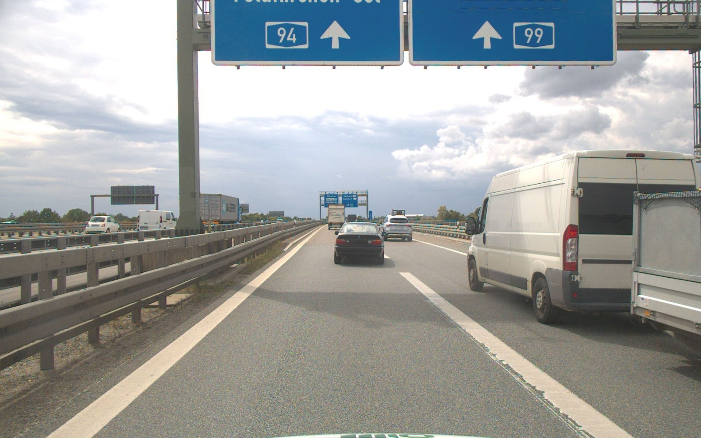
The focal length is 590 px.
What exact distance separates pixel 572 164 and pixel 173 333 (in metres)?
5.93

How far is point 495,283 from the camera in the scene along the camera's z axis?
37.3ft

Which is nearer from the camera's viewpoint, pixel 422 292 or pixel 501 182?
pixel 501 182

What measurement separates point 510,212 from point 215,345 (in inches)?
229

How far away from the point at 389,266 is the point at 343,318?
385 inches

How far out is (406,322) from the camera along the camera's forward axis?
28.8 ft

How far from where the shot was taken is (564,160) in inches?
334

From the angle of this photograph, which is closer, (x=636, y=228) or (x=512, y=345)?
(x=636, y=228)

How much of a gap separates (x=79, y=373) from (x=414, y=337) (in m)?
3.94

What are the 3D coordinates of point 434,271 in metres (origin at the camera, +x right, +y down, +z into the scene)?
(2.28, 1.57, 17.25)

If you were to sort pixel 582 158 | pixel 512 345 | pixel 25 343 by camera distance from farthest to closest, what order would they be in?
pixel 582 158 > pixel 512 345 > pixel 25 343

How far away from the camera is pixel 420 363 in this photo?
621cm

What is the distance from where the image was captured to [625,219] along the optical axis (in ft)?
21.2

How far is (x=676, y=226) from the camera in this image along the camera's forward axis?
571cm

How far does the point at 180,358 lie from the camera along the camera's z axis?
22.1 feet

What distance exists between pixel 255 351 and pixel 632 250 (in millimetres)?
4787

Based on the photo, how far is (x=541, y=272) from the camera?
8.89 m

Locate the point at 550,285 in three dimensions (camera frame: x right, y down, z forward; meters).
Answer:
(2.83, 0.97, 8.59)

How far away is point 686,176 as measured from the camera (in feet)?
24.6

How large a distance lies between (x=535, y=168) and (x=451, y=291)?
3760 millimetres

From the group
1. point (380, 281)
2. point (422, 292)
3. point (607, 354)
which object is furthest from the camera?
point (380, 281)

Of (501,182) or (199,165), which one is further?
(199,165)

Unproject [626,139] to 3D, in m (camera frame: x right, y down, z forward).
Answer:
(3.13, -0.83, 6.83)
